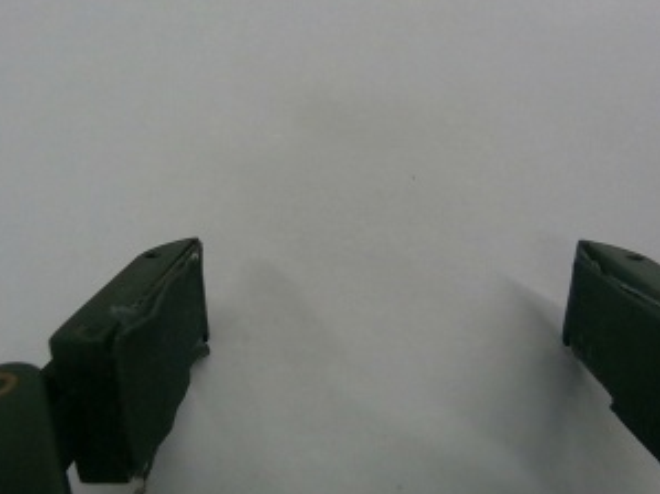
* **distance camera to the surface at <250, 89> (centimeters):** 14.1
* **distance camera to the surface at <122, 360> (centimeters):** 5.8
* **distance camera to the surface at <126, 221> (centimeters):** 11.9
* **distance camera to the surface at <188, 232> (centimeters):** 11.8
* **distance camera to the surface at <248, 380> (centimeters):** 10.1
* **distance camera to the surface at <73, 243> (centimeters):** 11.6
